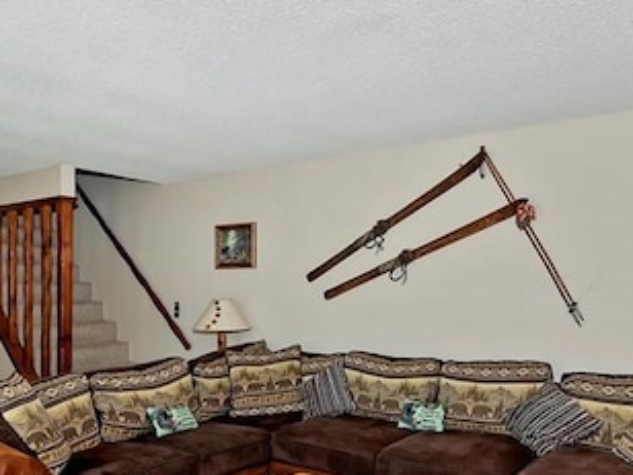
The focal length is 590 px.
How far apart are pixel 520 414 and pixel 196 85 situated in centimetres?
246

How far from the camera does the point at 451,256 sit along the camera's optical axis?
13.0ft

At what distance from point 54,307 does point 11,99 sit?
231cm

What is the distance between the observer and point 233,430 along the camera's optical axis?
355 cm

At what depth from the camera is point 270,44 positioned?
2514 mm

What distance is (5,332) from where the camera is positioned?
5498 millimetres

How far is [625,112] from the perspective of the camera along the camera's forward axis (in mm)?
3281

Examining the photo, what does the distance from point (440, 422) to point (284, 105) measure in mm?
2043

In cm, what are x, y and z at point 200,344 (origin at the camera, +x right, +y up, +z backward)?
(-104, -99, -546)

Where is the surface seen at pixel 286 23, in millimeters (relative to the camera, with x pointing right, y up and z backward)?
(-99, 799, -2314)

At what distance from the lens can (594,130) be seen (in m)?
3.40

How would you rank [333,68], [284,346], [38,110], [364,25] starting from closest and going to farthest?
[364,25] → [333,68] → [38,110] → [284,346]

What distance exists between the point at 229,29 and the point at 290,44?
0.26 meters

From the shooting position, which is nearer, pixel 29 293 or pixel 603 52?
pixel 603 52

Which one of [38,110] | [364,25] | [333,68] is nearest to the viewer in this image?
[364,25]

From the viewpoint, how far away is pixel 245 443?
3429 millimetres

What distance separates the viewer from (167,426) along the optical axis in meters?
3.52

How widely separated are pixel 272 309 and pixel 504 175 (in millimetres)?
2225

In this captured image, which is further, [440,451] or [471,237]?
[471,237]

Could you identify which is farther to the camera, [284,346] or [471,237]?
[284,346]

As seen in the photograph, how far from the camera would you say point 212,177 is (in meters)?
5.44

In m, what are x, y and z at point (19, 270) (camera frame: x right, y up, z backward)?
(-2.63, -0.32, -5.57)

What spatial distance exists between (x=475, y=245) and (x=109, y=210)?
13.3ft
